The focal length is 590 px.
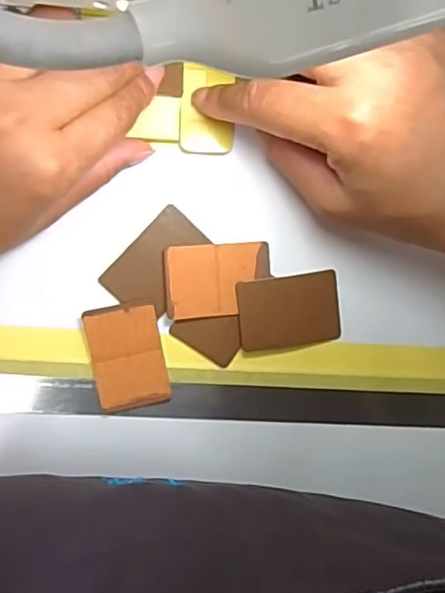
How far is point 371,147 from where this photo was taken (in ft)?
0.724

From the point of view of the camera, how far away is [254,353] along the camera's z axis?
11.73 inches

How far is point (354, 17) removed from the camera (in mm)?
123

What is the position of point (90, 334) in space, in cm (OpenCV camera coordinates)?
(-6.4, 1.8, 28.0)

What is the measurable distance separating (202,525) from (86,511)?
0.144 ft

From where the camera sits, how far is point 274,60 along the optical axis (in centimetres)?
12.1

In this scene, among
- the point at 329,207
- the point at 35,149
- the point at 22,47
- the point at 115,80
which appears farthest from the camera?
the point at 329,207

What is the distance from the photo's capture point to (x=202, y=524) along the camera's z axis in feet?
0.718

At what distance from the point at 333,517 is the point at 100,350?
0.423 ft

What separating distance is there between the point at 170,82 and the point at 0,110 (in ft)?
0.312

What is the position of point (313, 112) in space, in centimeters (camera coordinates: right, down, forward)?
(3.4, -6.9, 22.3)

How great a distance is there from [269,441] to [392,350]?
0.078 metres

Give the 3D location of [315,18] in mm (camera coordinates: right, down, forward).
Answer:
(18, -56, 120)

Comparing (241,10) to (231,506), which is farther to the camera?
(231,506)

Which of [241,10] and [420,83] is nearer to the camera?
[241,10]

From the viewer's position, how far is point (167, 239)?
0.930ft

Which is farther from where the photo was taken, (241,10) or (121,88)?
(121,88)

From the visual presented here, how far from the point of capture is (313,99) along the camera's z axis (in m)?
0.224

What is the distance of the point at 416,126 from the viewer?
0.221 meters

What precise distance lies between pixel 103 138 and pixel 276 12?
0.124 metres

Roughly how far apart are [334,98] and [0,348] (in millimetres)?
186

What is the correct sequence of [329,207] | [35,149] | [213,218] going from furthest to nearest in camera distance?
1. [213,218]
2. [329,207]
3. [35,149]

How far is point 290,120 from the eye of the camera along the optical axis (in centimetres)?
22.9
